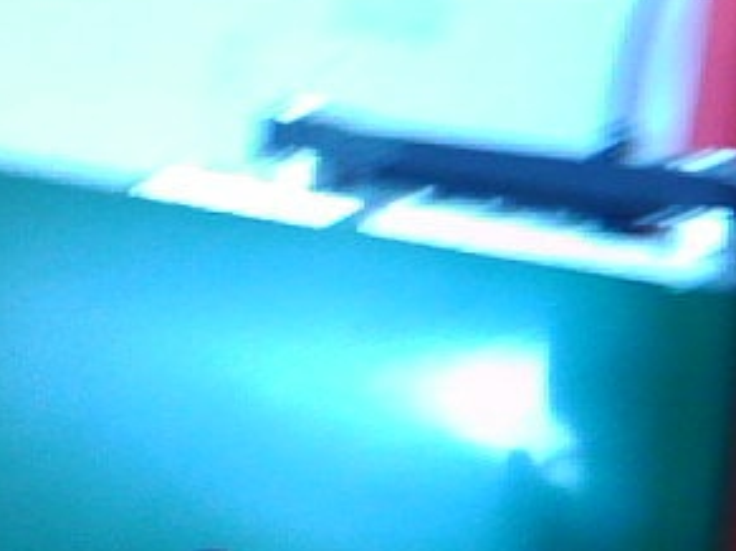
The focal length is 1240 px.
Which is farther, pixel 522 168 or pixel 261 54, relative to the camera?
pixel 261 54

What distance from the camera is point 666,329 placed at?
0.787ft

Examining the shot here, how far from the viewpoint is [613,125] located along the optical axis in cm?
31.8

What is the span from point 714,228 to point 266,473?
4.03 inches

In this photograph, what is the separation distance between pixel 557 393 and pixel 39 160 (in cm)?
17.3

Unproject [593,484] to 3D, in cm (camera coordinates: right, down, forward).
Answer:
(4.4, 4.1, 24.0)

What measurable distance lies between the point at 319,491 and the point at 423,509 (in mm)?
21

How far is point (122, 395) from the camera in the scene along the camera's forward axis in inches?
10.33

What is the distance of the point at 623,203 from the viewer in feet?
0.814

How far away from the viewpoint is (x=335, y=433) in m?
0.252

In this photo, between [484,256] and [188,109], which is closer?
[484,256]

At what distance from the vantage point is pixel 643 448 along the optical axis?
0.239 m

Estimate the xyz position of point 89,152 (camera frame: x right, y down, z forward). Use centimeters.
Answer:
(-7.4, -3.3, 34.7)

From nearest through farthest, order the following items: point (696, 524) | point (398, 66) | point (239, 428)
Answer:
point (696, 524) < point (239, 428) < point (398, 66)

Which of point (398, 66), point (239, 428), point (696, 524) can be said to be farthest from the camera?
point (398, 66)

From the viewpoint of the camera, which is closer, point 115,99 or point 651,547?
point 651,547

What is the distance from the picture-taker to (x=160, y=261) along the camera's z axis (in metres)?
0.263

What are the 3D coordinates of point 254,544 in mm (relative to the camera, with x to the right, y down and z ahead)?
(-23, 54, 254)

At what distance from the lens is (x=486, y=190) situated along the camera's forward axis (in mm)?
259

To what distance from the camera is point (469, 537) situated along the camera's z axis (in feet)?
0.802

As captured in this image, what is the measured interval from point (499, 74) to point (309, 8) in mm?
55

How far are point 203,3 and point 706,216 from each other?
0.537 feet

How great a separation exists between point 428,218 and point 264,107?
100 millimetres
